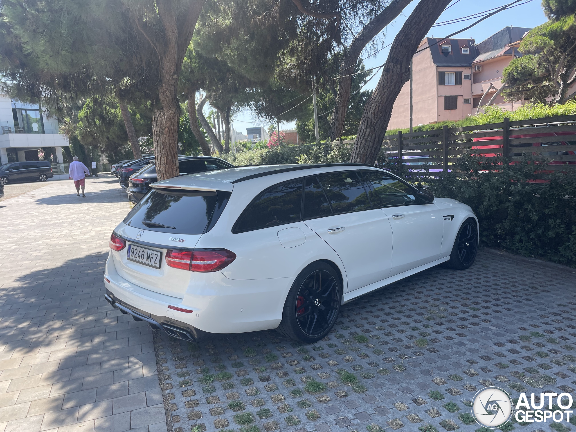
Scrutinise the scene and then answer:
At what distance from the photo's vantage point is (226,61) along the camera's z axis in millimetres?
18781

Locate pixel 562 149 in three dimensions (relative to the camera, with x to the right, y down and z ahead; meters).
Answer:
(3.92, -0.95, 5.96)

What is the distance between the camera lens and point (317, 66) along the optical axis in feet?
39.6

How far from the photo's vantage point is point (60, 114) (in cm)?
1049

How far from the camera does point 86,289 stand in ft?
19.3

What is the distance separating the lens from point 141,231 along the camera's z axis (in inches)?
148

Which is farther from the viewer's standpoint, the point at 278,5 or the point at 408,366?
the point at 278,5

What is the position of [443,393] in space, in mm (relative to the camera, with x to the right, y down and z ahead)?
(1142, 1302, 3064)

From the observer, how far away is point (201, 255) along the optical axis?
3.23 metres

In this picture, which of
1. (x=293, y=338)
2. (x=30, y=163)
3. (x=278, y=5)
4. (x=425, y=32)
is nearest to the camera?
(x=293, y=338)

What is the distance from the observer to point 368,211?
4477 mm

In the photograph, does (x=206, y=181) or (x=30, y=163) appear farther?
(x=30, y=163)

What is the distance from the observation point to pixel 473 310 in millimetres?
4512

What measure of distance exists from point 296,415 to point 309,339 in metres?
0.99

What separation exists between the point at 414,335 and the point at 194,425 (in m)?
2.20

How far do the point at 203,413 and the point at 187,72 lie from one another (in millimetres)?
20737

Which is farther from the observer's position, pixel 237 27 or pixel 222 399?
pixel 237 27

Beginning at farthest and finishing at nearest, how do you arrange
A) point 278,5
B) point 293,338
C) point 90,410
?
point 278,5, point 293,338, point 90,410

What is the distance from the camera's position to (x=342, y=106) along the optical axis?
39.7ft

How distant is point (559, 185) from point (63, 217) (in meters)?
12.6

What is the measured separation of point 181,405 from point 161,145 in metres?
6.07

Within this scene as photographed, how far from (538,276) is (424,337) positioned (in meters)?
2.63

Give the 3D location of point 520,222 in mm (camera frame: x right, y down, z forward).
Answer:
(3547, 94, 6363)
